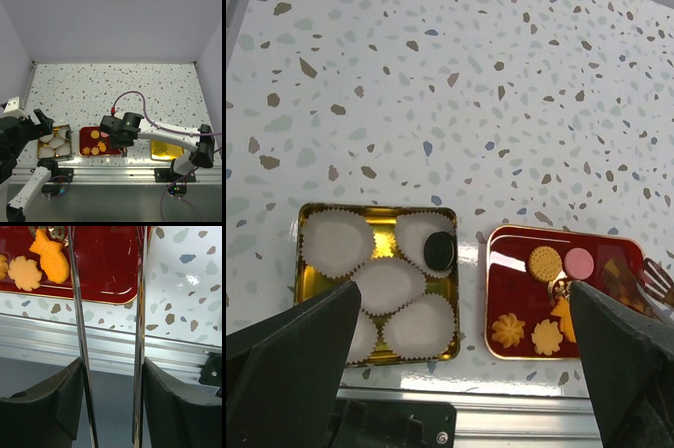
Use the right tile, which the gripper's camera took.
Right now, the dark cookie near (438,249) is 28.6cm from the gripper tips.
Measured from the fingertips, the gold tin near (379,244) is 29.3cm away.
